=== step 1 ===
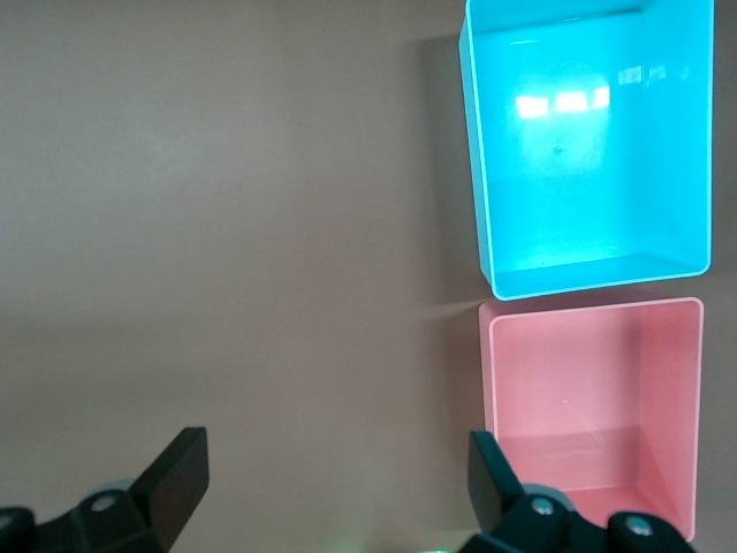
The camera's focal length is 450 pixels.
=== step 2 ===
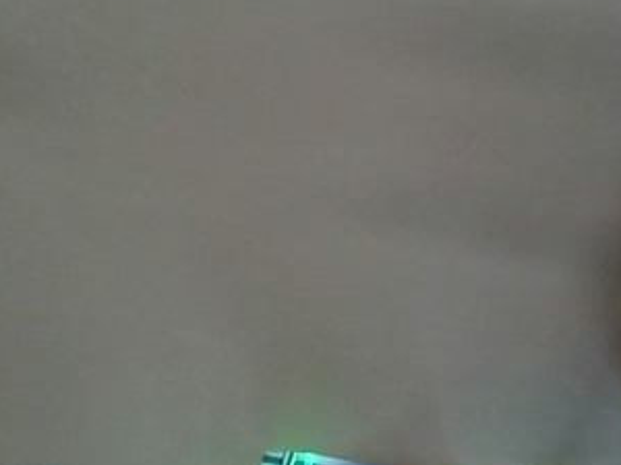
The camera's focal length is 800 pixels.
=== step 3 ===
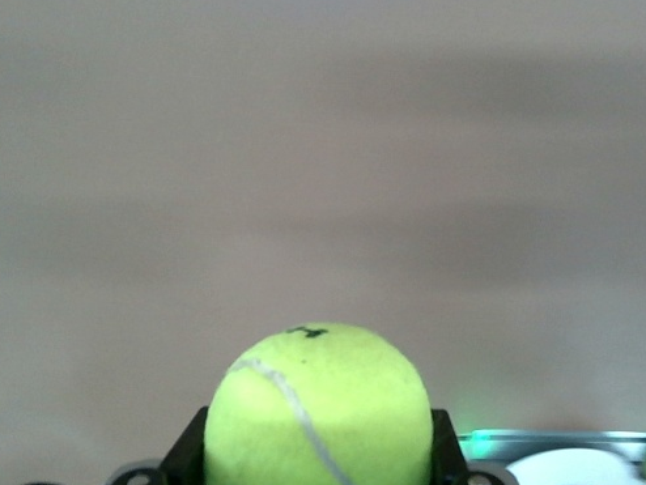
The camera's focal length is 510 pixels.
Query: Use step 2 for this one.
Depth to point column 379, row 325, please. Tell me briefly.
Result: It's about 53.5 cm away.
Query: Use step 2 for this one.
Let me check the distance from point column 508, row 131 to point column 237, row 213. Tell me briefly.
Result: The distance is about 17.1 cm.
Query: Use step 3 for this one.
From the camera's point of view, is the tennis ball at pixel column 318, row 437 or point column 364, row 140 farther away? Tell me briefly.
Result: Farther: point column 364, row 140
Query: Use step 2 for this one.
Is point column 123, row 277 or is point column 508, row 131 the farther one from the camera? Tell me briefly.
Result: Point column 123, row 277, it's more distant.
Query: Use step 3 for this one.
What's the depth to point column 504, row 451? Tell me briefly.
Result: It's 45.2 cm away.
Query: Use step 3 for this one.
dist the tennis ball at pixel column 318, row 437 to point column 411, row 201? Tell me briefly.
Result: Around 21.6 cm, point to point.
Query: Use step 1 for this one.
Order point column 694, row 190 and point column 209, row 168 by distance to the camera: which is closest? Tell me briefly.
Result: It looks like point column 694, row 190 is nearer.
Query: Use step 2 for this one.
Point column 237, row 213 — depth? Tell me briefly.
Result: Depth: 49.7 cm.
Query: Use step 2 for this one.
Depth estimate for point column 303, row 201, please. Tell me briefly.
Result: I'd estimate 48.8 cm.
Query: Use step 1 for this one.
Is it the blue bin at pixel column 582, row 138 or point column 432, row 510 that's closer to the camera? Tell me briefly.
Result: The blue bin at pixel column 582, row 138 is nearer the lens.
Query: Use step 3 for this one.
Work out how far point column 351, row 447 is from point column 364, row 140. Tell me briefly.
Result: It's about 20.7 cm.
